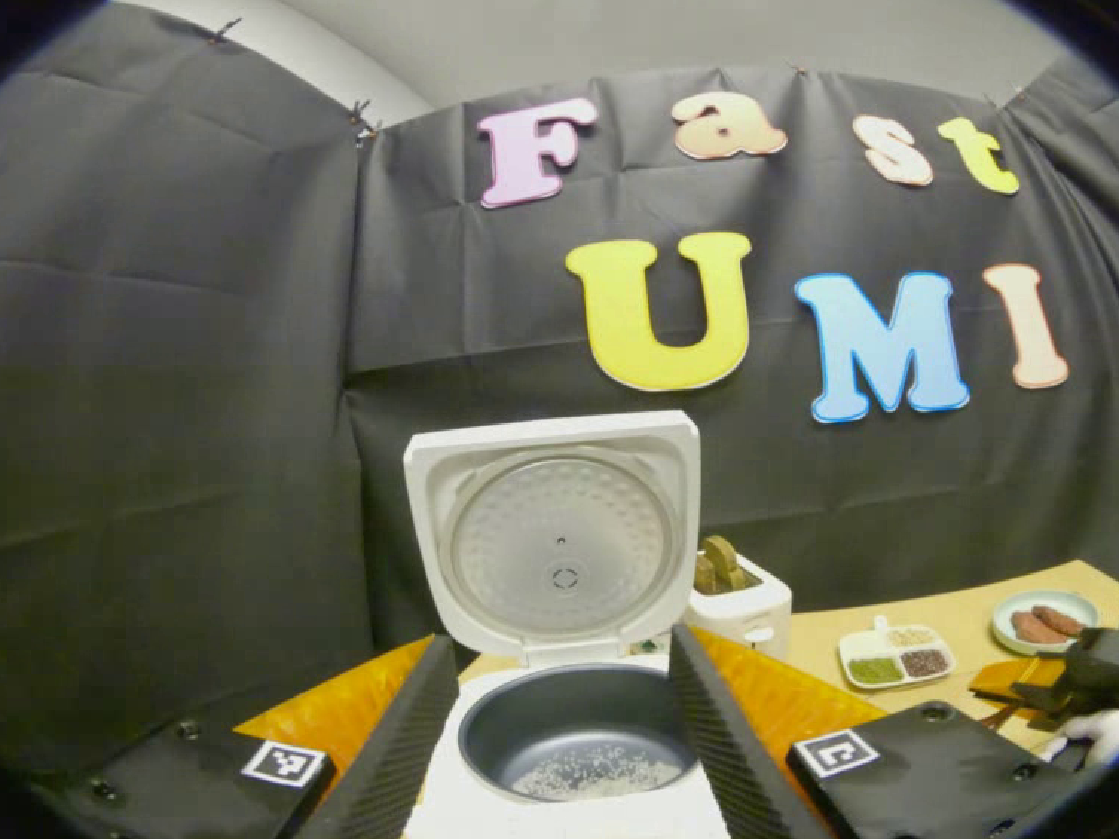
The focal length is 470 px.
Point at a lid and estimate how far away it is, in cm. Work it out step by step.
Position in the image: (558, 496)
Edges: (420, 554), (697, 526)
Span in the image = sqrt((697 - 420)**2 + (554 - 526)**2) = 278 px
Actual span ~ 26.0 cm
Distance = focal length * actual span / span in the image = 470 * 26.0 / 278 = 44.0 cm
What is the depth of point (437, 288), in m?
0.993
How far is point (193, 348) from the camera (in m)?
0.637
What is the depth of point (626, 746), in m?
0.400
